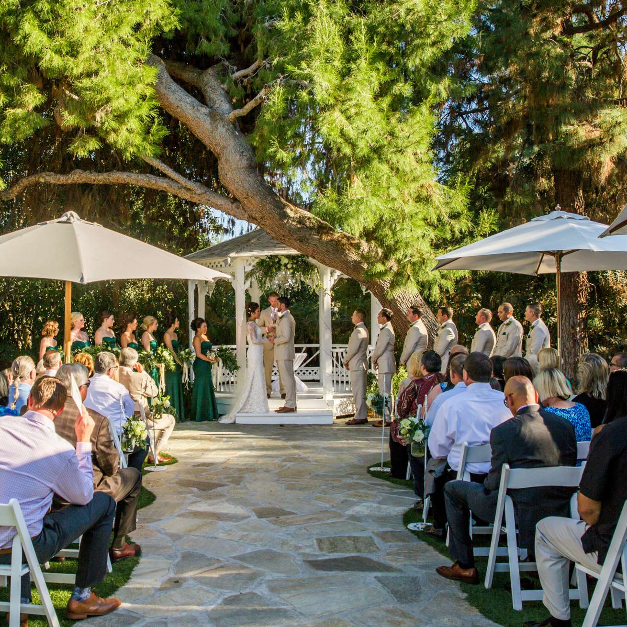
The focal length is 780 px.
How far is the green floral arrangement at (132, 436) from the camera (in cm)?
641.4
